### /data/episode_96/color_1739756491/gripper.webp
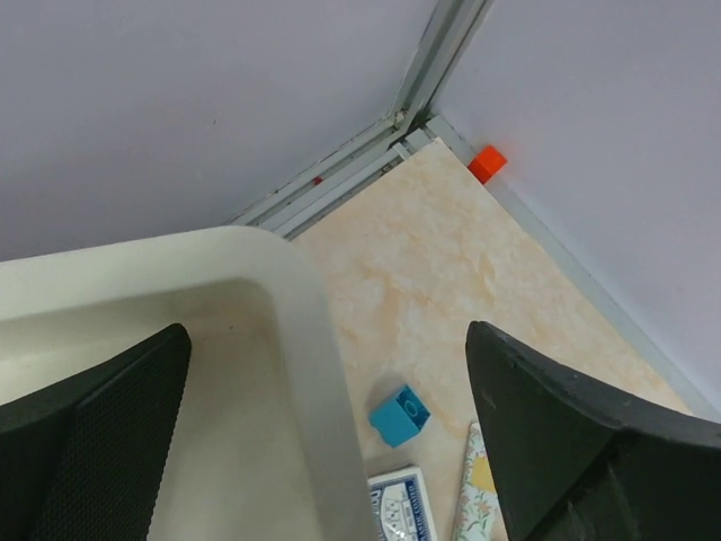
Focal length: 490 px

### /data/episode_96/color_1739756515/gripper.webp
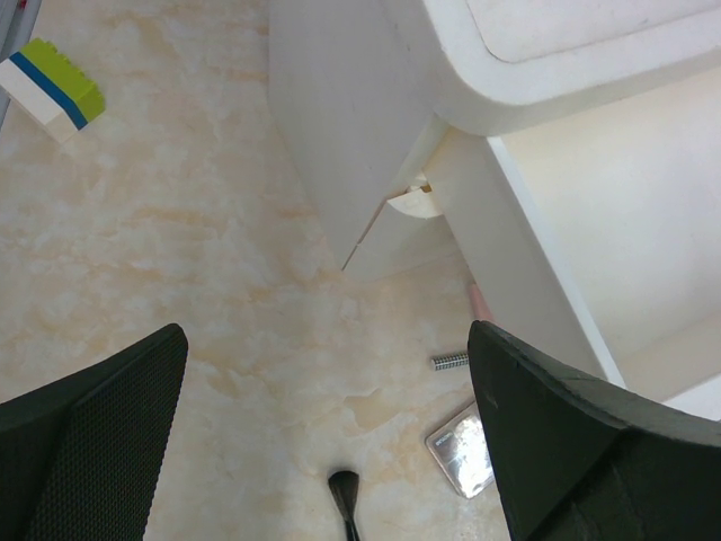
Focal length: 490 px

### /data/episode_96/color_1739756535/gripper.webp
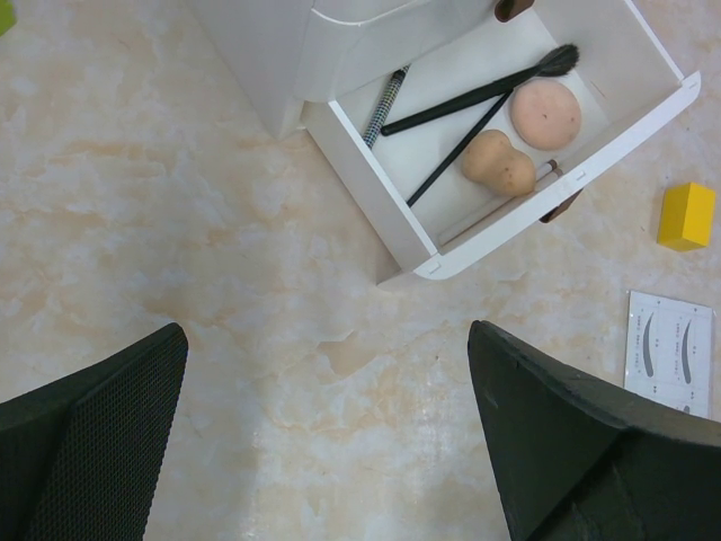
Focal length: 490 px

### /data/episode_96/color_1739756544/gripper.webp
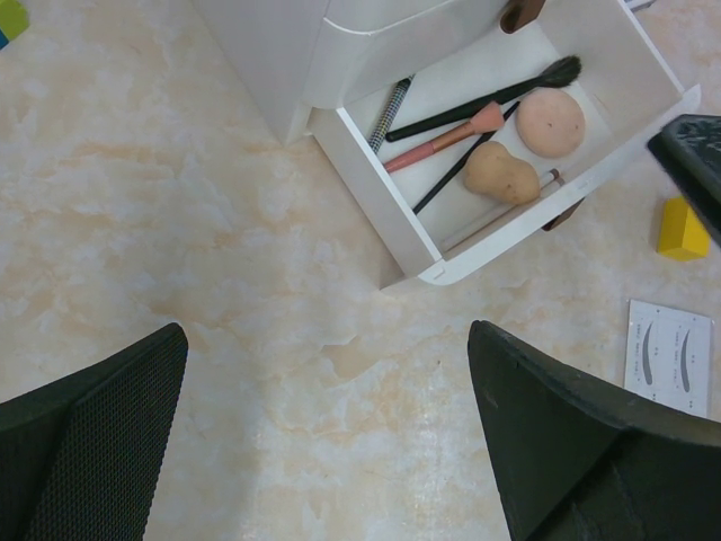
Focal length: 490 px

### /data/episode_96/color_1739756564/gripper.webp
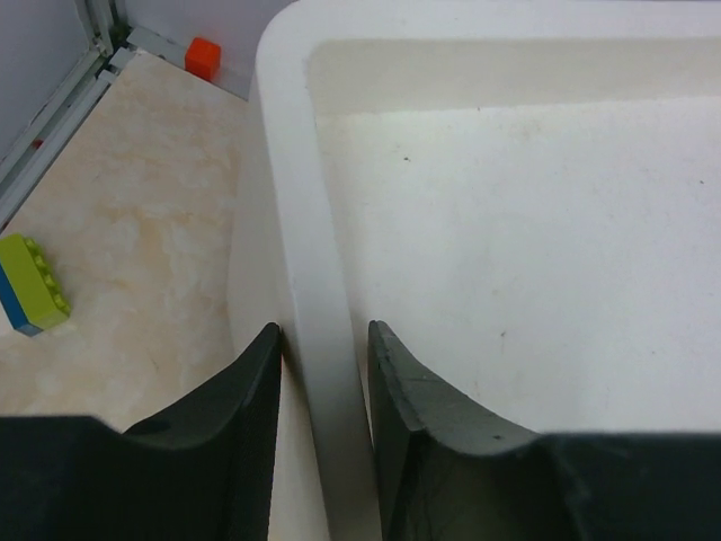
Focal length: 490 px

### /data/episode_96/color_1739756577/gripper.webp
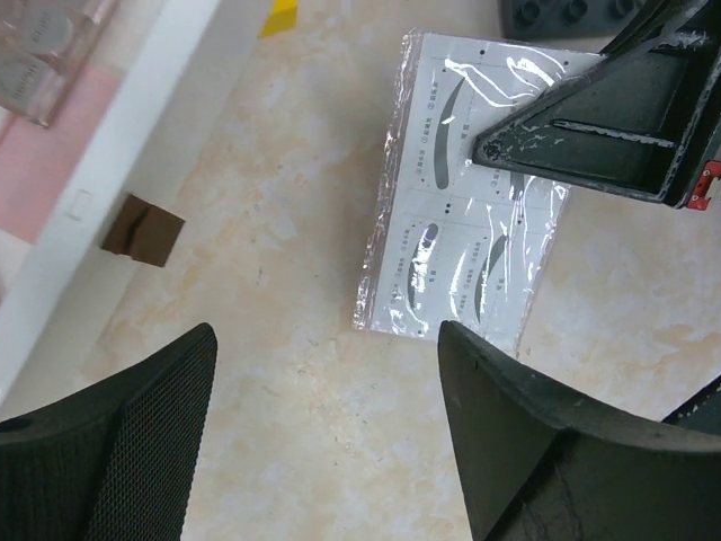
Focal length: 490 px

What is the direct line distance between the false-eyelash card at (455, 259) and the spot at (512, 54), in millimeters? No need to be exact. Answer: 95
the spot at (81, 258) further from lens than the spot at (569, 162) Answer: No.
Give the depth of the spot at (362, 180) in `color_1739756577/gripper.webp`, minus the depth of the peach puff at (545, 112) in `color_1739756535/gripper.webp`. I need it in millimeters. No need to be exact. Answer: -92
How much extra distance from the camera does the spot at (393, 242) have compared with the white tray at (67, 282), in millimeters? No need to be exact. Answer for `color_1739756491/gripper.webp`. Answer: 332
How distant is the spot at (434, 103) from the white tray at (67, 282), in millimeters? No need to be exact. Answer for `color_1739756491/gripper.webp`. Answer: 464
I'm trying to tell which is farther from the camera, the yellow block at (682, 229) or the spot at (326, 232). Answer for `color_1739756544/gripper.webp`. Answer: yellow block at (682, 229)
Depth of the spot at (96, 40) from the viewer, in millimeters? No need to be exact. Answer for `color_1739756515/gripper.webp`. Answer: 409
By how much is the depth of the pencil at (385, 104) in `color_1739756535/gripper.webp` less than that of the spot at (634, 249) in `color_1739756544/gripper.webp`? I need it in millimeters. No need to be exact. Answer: 63
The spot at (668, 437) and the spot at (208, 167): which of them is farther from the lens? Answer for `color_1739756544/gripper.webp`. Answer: spot at (208, 167)
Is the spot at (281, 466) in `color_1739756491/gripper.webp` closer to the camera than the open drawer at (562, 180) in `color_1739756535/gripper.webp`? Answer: Yes.
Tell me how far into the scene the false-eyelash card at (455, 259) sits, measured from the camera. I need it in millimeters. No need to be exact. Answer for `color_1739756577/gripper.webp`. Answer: 244
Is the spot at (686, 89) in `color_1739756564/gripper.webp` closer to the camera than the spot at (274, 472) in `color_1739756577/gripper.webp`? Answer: Yes.
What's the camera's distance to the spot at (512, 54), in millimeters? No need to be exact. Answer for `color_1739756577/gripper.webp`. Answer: 215
